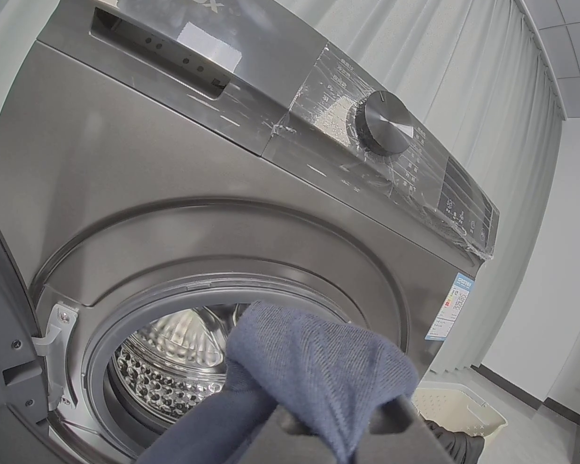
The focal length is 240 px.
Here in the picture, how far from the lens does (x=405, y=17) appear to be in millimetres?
717

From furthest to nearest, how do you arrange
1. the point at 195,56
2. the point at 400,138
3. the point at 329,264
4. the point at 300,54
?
the point at 329,264 → the point at 400,138 → the point at 300,54 → the point at 195,56

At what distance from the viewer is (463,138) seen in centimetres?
93.2

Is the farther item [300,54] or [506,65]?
[506,65]

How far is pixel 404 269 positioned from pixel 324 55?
23.2 centimetres

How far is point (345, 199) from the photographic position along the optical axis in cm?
20.7

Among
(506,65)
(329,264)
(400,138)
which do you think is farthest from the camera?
(506,65)

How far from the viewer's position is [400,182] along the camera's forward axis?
8.35 inches

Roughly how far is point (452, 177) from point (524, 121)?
5.980 feet

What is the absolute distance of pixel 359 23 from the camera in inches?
26.53

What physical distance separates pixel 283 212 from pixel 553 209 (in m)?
2.680

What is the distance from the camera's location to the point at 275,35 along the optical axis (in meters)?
0.155

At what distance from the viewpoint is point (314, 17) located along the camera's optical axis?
0.643m

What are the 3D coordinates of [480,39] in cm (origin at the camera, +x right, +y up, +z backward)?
(102.1, 108.8, -84.3)

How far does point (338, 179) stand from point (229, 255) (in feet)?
0.363

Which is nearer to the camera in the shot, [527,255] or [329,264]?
[329,264]

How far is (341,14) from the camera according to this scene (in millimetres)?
658

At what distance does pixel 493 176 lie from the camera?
1073 mm

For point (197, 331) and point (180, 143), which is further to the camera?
point (197, 331)

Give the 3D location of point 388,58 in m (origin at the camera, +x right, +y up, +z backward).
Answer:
(0.353, 0.670, -0.746)

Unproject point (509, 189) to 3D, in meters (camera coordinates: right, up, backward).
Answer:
(1.411, 0.261, -1.166)

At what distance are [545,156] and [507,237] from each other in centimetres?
96.8

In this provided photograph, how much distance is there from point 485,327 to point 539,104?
1933 millimetres
